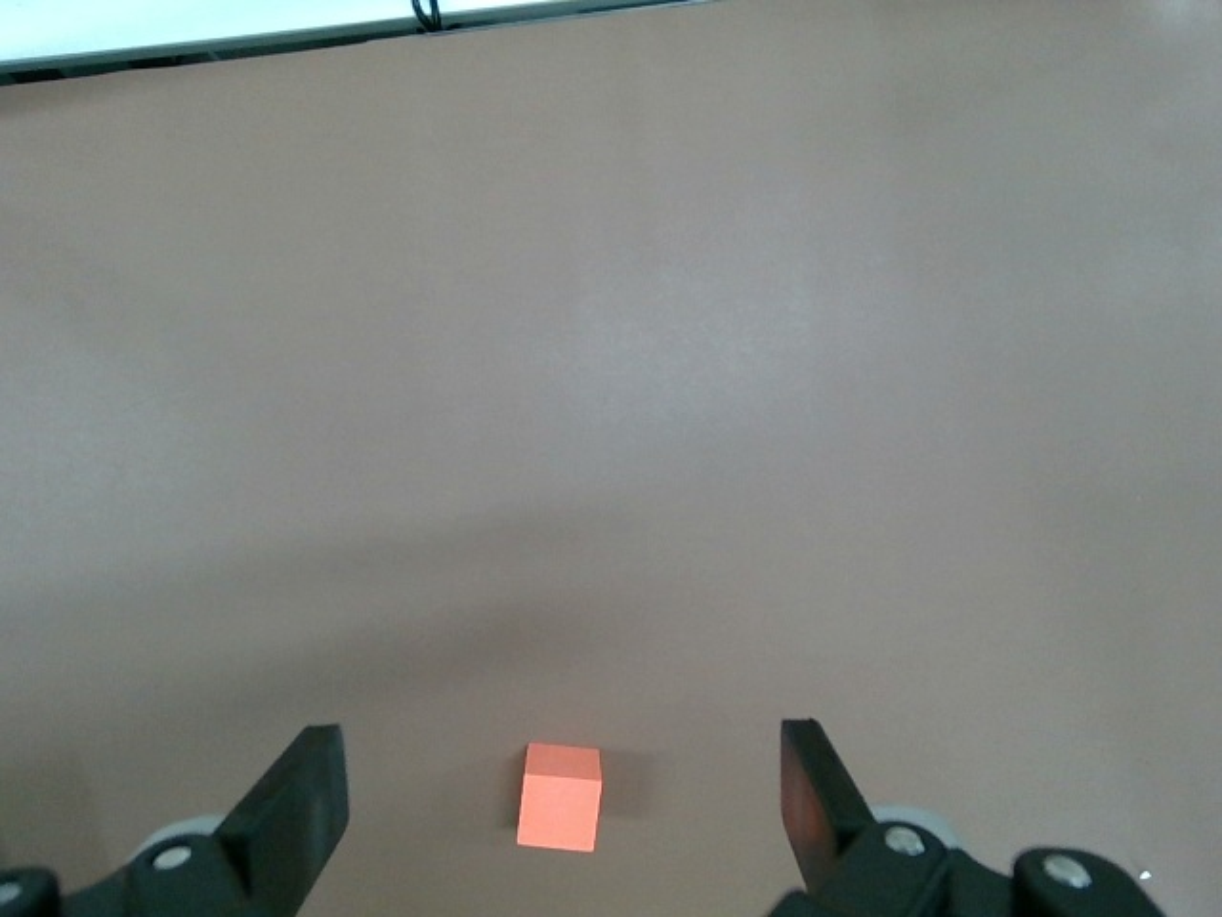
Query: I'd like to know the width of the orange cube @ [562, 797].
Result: 0.064 metres
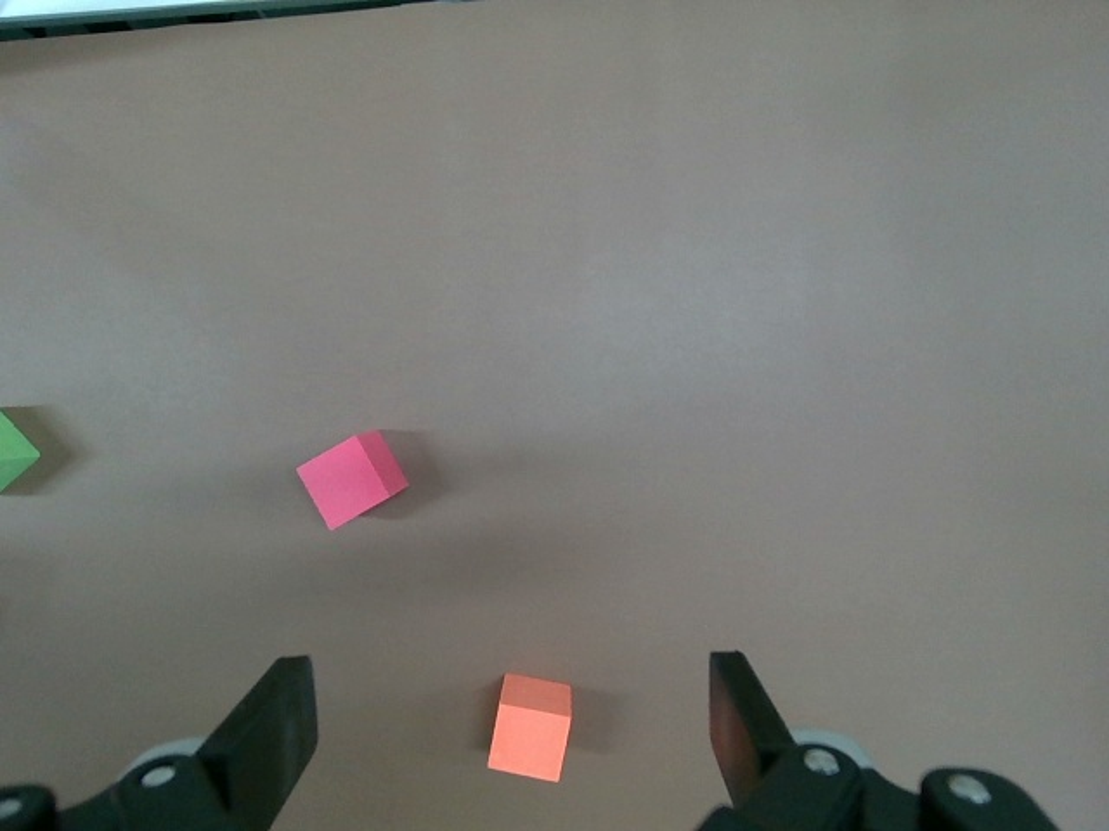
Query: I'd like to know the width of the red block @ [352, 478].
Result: 0.076 metres
